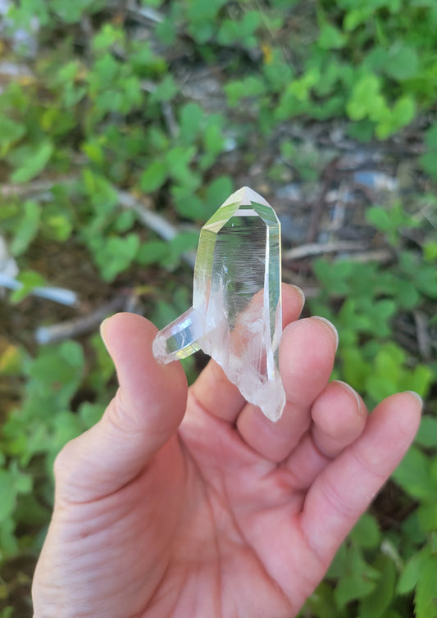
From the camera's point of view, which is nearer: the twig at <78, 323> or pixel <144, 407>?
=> pixel <144, 407>
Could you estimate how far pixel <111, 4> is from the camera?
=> roughly 64.9 cm
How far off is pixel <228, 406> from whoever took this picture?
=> roughly 40.8 cm
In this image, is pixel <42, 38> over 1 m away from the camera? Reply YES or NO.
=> NO
